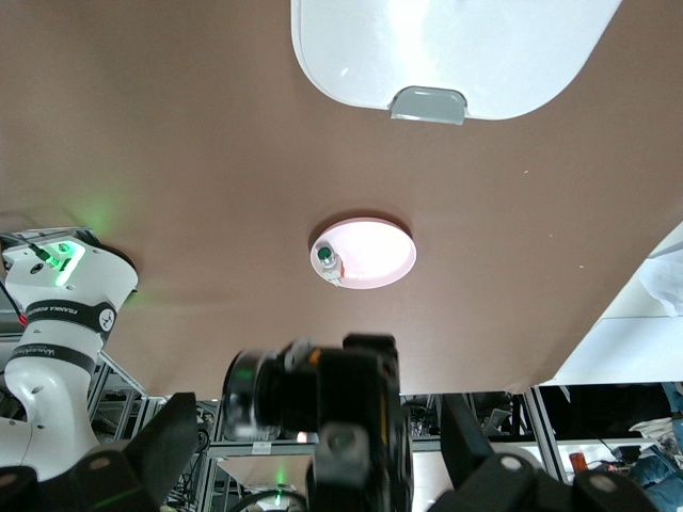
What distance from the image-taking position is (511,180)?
2.032ft

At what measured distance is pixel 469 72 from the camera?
33.0 centimetres

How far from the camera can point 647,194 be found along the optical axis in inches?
25.41

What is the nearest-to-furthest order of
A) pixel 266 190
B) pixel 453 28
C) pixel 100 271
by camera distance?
1. pixel 453 28
2. pixel 266 190
3. pixel 100 271

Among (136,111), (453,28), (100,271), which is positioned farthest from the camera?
(100,271)

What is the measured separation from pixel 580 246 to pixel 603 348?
485 millimetres

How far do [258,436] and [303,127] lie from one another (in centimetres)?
44.5

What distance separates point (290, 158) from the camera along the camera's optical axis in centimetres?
58.2

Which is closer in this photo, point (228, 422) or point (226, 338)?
point (228, 422)

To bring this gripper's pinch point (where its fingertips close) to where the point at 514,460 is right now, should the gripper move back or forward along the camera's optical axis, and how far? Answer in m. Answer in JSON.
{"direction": "back", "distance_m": 0.059}

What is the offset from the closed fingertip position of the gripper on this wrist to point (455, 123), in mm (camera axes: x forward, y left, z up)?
(195, -106, 182)

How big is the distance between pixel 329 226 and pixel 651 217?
0.538 meters

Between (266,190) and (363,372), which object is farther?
(266,190)

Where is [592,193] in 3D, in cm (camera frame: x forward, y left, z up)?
(64.1, -38.7, 10.5)

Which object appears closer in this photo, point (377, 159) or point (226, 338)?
point (377, 159)

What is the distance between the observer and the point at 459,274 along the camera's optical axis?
2.621 ft

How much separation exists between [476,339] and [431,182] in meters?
0.523

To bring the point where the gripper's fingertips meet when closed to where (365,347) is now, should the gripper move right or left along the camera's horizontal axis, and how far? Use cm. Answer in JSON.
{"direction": "right", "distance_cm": 2.1}

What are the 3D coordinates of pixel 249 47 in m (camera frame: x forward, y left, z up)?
(0.463, 0.108, 0.240)

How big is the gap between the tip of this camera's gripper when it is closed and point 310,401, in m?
0.016

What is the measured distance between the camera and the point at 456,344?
101.7 centimetres

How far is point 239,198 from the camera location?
0.640 meters

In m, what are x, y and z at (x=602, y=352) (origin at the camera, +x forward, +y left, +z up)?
(1.085, -0.681, -0.243)

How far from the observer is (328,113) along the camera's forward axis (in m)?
0.529

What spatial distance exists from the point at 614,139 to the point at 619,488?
0.605 meters

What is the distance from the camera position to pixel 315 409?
0.577ft

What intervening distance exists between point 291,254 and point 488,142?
1.228 ft
